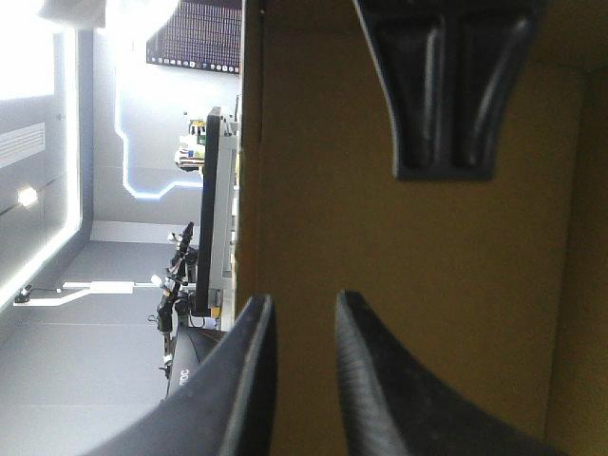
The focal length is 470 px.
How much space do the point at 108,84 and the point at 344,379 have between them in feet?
18.293

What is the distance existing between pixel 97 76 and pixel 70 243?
1805 millimetres

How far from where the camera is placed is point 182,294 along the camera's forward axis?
109.49 inches

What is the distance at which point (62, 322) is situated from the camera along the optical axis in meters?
4.171

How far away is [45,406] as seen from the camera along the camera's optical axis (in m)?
3.375

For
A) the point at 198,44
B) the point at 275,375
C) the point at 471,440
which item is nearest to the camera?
the point at 471,440

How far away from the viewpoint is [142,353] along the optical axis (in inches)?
151.12

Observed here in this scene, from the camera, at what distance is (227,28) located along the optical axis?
203.86 inches

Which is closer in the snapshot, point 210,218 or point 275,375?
point 275,375

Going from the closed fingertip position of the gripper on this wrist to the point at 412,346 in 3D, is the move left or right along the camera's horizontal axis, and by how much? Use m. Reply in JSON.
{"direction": "right", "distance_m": 0.048}

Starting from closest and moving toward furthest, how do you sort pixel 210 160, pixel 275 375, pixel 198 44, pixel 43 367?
pixel 275 375, pixel 210 160, pixel 43 367, pixel 198 44

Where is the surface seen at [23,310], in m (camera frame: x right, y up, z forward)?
(-2.466, -0.939, 4.227)

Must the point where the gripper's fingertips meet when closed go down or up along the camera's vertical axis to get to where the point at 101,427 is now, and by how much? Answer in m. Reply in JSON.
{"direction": "down", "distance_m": 1.479}

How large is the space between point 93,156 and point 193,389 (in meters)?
5.596

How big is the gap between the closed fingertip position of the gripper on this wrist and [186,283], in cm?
286.1

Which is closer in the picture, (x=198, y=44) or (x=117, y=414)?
(x=117, y=414)

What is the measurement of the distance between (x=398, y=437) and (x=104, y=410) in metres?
3.826

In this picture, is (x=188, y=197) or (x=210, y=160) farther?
(x=188, y=197)

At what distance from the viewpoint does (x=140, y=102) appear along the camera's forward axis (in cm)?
515.3

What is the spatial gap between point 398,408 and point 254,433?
0.024 metres

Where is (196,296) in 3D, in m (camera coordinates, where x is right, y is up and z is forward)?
(-0.602, -0.532, 2.716)

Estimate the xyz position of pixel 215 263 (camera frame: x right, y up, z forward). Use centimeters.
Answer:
(-49.5, -34.2, 272.6)

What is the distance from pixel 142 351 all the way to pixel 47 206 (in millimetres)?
1872

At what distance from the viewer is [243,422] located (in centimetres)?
6.7

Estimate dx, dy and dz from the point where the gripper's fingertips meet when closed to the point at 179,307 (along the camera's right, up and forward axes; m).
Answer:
(-0.702, -0.560, 2.599)

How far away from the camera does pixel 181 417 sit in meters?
0.067

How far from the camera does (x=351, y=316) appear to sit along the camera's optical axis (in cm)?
10.1
